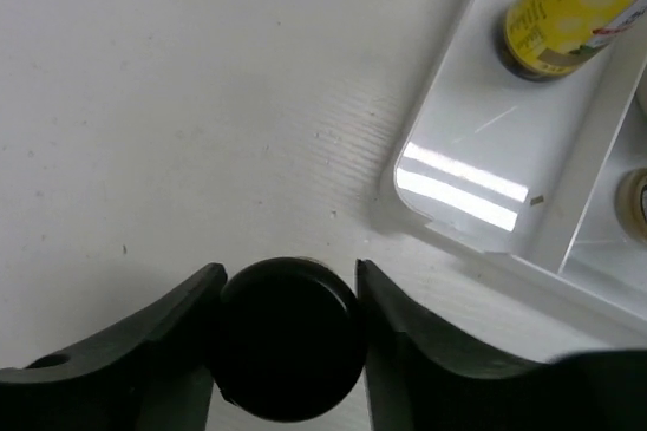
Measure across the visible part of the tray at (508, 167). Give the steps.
Real span ≈ 13.5 cm
Edges: (522, 280), (635, 26)
Span in pixels = √((635 − 522)² + (280 − 26)²) = 278 px
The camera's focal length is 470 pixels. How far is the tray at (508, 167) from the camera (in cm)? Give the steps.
Depth = focal length × real span / span in pixels = 470 × 13.5 / 278 = 22.8 cm
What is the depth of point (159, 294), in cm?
21.9
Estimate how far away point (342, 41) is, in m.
0.233
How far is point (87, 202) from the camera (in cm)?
22.2
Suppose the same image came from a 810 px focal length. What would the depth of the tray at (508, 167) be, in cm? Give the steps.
Depth = focal length × real span / span in pixels = 810 × 13.5 / 278 = 39.3 cm
